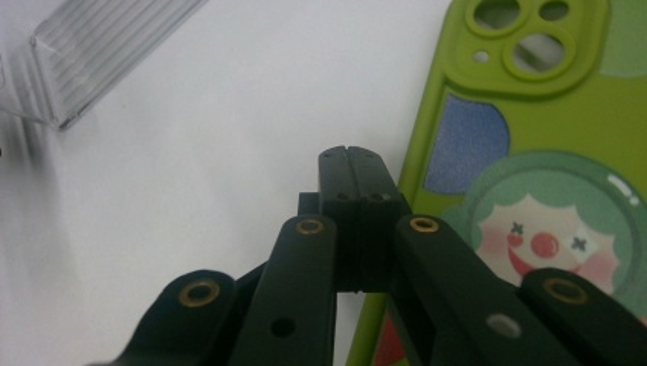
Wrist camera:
How much greater is the camera distance to pixel column 160, row 31 than to pixel column 624, row 99? No need to be exact. 0.09 m
What depth would a depth sensor at the camera report for pixel column 81, row 22? No need to be exact. 0.20 m
What distance is pixel column 586, row 171 from the camera at? No need to be exact. 0.09 m
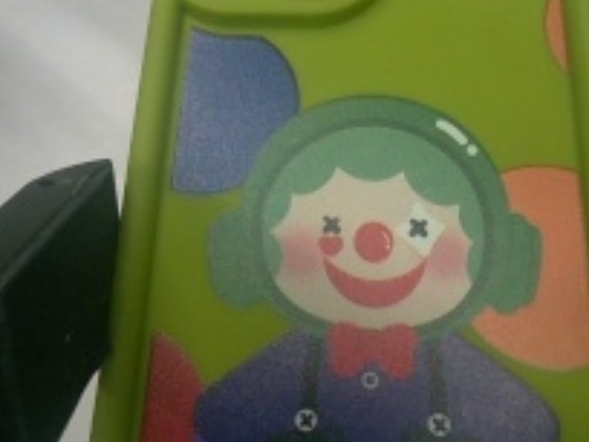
What depth would a depth sensor at the camera report for pixel column 529, row 299? No need to be exact. 0.08 m
What distance is pixel column 212, row 96 from the camera at? No need to be exact. 0.10 m
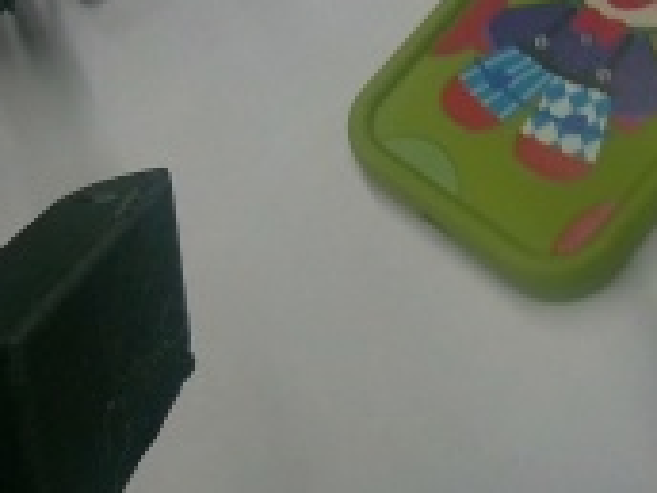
What depth would a depth sensor at the camera report for pixel column 502, row 326? No need to be exact. 0.17 m
What distance is pixel column 261, row 89 from the camera at? No need to be exact. 0.23 m
